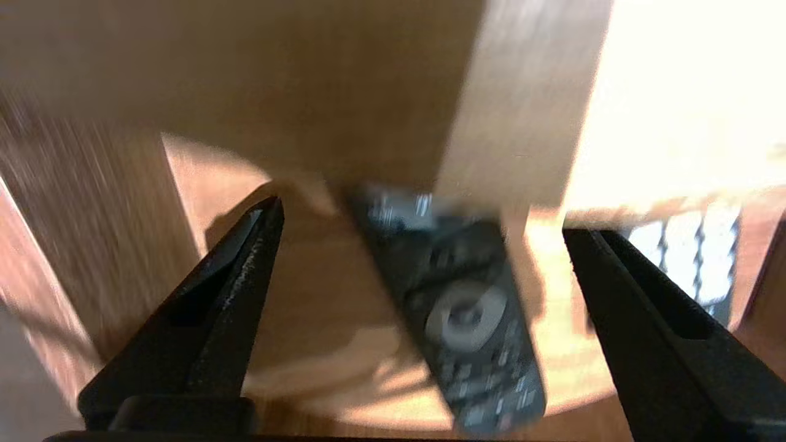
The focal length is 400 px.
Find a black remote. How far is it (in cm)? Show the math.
Pixel: (438, 250)
Edge pixels: (406, 324), (512, 274)
Size in pixels = √((512 - 406)² + (324 - 274)²) = 117 px
True size ≈ 4.6 cm
Distance from the camera = focal length · true size / size in pixels = 400 · 4.6 / 117 = 15.7 cm
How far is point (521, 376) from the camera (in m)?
0.176
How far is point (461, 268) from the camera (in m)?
0.150
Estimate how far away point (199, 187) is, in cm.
14.4
